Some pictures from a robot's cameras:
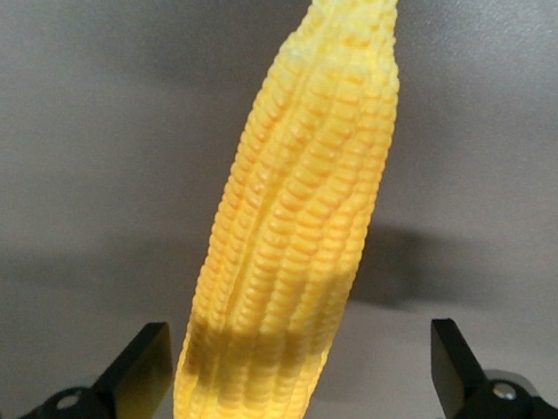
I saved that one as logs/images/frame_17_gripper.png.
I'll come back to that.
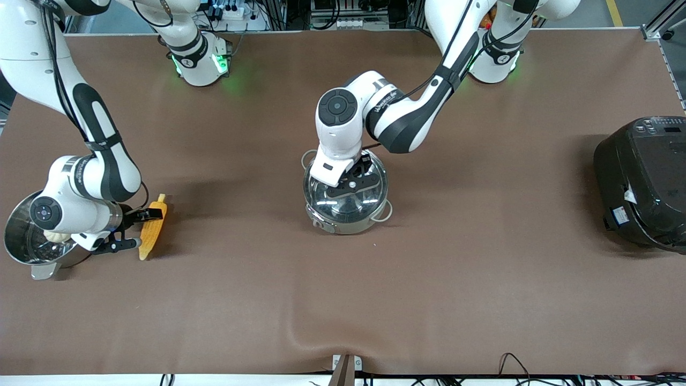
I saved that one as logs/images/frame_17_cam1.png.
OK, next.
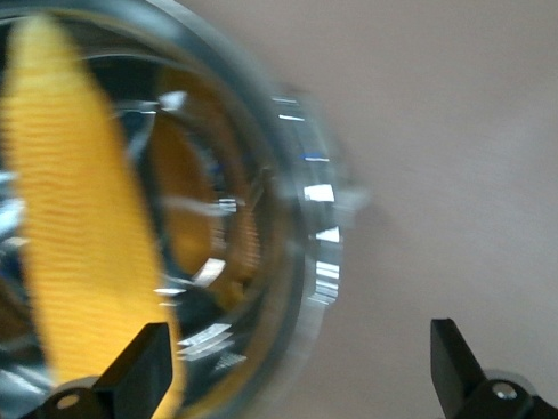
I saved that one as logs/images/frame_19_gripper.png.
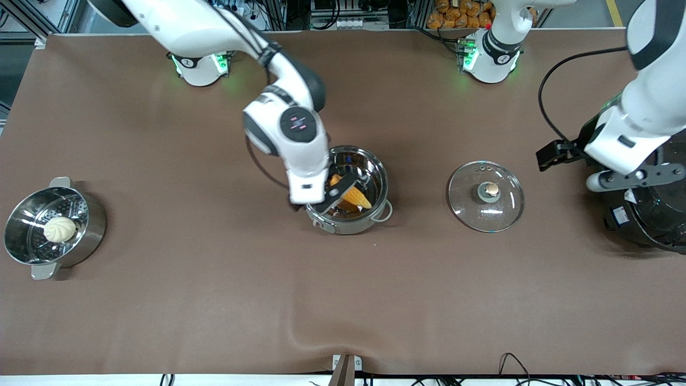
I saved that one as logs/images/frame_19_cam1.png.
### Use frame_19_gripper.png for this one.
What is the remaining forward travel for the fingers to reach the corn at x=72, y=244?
Around 63mm to go.

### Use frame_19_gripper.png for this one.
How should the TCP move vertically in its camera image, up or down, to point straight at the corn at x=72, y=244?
Shift up.

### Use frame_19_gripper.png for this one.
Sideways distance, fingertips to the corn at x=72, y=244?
121mm left, approximately.

